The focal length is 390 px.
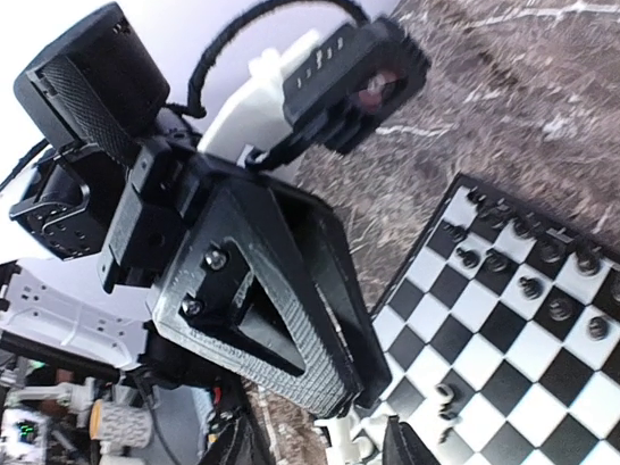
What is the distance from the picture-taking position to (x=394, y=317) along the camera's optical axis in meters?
0.340

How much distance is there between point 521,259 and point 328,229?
0.188m

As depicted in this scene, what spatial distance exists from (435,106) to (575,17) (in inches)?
7.77

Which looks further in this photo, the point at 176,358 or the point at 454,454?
the point at 176,358

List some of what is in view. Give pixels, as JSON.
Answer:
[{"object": "small white chessman", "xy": [348, 445]}]

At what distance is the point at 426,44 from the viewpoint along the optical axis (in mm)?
482

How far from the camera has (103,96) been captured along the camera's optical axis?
0.154 meters

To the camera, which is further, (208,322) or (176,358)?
(176,358)

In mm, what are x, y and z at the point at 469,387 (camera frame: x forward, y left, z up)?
(256, -118, -114)

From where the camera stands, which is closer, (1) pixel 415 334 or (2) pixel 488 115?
(1) pixel 415 334

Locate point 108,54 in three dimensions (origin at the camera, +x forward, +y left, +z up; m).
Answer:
(0.148, 0.091, 0.081)

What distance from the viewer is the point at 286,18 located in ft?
1.941

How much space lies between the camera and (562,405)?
0.645 ft

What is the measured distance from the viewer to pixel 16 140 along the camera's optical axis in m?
0.483

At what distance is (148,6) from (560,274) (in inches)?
24.87

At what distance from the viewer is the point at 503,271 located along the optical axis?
0.891 ft

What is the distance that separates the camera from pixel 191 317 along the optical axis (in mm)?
135

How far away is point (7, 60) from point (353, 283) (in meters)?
0.625
